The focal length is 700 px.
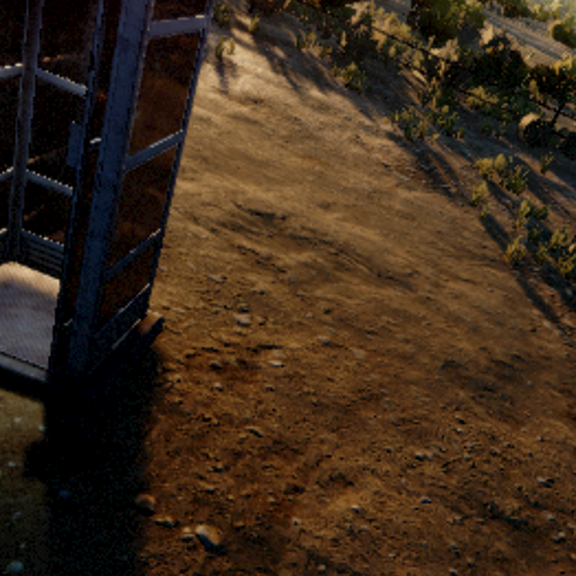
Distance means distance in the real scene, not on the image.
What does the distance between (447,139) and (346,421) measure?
10.9 meters

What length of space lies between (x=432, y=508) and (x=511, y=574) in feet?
2.02

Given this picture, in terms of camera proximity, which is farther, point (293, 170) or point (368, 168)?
point (368, 168)

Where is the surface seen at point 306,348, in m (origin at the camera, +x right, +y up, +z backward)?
(0.16, -0.50, -5.54)

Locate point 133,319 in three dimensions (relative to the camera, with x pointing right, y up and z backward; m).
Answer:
(-0.99, -0.24, -4.67)

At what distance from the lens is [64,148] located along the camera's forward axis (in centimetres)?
460

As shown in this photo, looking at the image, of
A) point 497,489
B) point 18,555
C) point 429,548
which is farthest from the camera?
point 497,489

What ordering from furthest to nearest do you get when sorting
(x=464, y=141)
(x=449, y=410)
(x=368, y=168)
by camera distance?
1. (x=464, y=141)
2. (x=368, y=168)
3. (x=449, y=410)

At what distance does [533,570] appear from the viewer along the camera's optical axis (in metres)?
4.00

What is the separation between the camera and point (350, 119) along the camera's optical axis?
13.1 m

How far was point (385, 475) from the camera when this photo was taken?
4.34 m

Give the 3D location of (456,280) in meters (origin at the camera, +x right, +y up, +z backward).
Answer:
(1.91, 0.04, -7.98)

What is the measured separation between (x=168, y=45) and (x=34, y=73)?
3.89ft

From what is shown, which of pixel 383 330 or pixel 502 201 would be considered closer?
pixel 383 330

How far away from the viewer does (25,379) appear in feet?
13.0

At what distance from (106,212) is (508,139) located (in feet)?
50.0

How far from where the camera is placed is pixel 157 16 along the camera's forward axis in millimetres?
3434

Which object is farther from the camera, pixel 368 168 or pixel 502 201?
pixel 502 201

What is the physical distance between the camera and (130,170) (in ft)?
12.2

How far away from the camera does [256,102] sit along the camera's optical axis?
11815 mm

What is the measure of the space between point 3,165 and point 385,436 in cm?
293

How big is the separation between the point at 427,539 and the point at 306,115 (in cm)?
929

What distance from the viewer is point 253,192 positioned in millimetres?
8258
